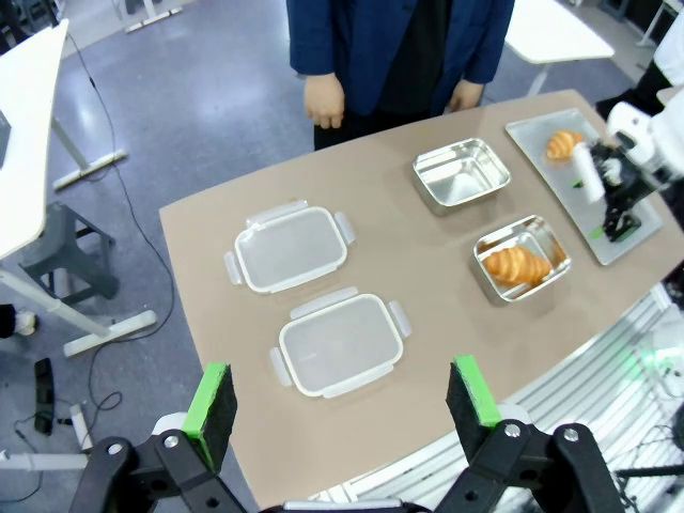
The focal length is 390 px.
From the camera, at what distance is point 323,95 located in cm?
70.4

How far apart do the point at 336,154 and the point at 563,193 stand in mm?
528

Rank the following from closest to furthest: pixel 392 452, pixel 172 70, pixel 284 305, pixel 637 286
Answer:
pixel 392 452
pixel 284 305
pixel 637 286
pixel 172 70

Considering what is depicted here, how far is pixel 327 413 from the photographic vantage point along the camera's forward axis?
0.582 metres

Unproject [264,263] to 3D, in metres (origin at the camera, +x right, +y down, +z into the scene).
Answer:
(-0.137, 0.002, 0.678)

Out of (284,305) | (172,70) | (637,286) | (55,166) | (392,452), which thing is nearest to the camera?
(392,452)

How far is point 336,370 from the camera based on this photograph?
611 millimetres

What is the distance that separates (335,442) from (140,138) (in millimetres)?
2045

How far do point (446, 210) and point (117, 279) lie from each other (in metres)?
1.531

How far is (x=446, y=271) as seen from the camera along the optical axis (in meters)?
0.690

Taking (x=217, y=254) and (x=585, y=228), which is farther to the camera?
(x=585, y=228)

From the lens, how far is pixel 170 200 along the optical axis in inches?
69.78

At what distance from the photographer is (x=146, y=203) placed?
176.3 centimetres

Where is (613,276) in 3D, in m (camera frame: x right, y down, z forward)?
(0.596, 0.031, 0.703)

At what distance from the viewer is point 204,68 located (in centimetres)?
219.6

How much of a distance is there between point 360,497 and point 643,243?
0.864 m

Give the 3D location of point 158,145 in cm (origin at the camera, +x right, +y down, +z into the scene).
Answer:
(-101.1, -64.3, 191.5)

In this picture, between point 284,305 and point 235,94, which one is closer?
point 284,305

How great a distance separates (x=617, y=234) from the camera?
0.491 meters

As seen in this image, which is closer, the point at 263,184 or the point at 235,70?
the point at 263,184

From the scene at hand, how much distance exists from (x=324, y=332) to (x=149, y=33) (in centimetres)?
301.4

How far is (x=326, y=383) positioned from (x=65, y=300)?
1543mm

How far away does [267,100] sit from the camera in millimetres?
2067
